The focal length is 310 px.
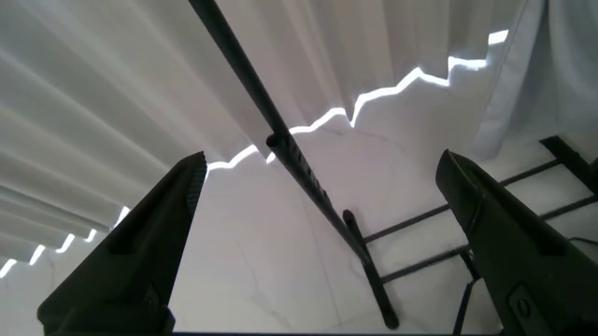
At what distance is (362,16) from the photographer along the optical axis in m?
1.042

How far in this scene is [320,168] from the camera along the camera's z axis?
1269 millimetres

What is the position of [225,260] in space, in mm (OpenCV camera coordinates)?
(-281, 369, 1213)

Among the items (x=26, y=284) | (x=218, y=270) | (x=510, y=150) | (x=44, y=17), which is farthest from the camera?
(x=26, y=284)

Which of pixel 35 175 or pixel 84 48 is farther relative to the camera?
pixel 35 175

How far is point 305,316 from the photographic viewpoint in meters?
1.006

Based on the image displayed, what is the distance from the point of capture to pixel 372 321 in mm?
931

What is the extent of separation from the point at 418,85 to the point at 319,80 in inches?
17.20

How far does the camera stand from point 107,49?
916mm

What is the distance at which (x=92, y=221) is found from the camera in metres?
1.460

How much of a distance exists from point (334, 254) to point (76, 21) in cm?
105.8

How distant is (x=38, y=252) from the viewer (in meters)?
1.578

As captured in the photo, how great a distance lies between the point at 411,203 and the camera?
107.3cm

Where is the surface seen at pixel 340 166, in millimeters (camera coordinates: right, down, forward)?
(182, -9, 1243)

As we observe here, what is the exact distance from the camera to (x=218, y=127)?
4.218ft

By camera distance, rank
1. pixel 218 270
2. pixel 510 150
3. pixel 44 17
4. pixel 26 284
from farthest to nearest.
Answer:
pixel 26 284, pixel 218 270, pixel 510 150, pixel 44 17

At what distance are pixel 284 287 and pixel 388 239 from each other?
40.3 centimetres

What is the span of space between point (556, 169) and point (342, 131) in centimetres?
74.9

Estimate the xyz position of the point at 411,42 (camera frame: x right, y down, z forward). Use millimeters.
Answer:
(452, -495, 1179)

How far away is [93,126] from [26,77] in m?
0.240

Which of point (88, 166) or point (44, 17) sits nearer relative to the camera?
point (44, 17)

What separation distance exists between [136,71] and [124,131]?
0.856 ft

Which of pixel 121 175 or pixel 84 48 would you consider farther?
pixel 121 175
